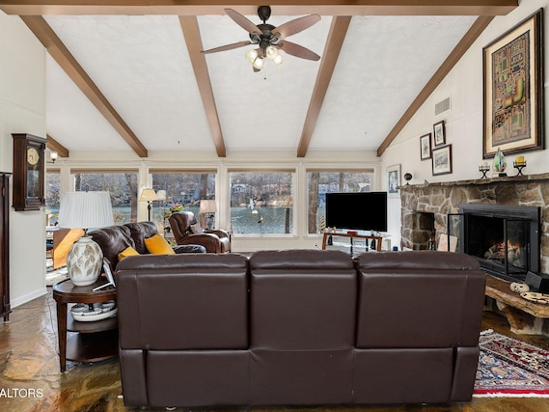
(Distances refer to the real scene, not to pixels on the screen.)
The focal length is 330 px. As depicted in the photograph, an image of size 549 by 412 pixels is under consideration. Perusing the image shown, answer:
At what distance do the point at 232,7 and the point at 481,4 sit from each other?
2.57m

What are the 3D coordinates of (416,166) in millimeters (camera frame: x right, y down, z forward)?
(2445, -683, 5826)

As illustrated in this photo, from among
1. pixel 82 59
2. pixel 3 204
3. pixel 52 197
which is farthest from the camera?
pixel 52 197

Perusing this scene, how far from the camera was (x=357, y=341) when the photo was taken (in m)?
1.86

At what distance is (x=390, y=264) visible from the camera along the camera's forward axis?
73.0 inches

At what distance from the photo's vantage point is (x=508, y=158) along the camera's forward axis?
366cm

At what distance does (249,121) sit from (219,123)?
0.56 metres

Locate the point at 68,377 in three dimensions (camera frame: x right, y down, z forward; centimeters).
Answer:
(-142, 118, 224)

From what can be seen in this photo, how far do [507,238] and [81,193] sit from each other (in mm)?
4122

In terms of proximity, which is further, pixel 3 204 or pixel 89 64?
pixel 89 64

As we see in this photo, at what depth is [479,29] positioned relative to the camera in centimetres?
405

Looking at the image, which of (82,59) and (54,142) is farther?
(54,142)

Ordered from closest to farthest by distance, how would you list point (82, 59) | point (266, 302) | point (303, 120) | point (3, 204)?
1. point (266, 302)
2. point (3, 204)
3. point (82, 59)
4. point (303, 120)

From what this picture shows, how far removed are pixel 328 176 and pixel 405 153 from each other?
6.08 ft

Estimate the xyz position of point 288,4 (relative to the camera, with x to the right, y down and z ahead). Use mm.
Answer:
(135, -2066, 3412)

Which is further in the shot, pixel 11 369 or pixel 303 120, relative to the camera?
pixel 303 120

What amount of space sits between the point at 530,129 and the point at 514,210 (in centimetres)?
80

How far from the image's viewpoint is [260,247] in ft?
24.5

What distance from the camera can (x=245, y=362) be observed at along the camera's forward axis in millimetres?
1849

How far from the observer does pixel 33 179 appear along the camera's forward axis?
150 inches

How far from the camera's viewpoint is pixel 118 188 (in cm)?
747

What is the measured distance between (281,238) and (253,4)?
199 inches

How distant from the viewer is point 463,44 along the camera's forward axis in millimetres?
4308
